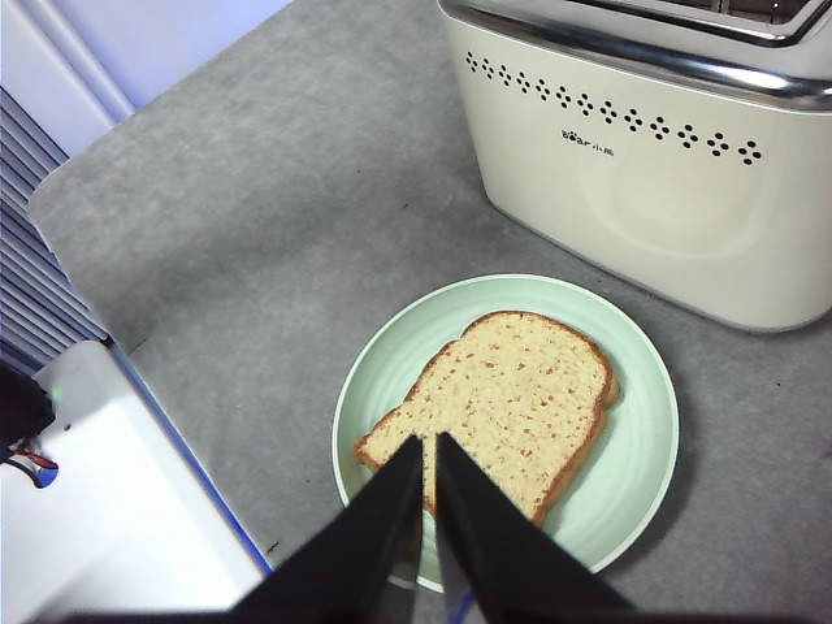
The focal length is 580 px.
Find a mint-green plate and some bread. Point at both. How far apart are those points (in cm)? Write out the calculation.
Mint-green plate: at (614, 497), depth ≈ 31.8 cm
Bread: at (521, 389), depth ≈ 35.1 cm
Gap across the image ≈ 7.0 cm
Depth gap = 35.1 - 31.8 = 3.3 cm
Total distance = √(gap across the image² + depth gap²) = √(7.0² + 3.3²) = 7.7 cm
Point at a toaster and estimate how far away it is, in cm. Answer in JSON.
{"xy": [654, 133], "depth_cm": 27.1}
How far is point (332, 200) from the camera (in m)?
0.525
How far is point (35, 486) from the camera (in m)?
0.422
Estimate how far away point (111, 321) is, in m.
0.511
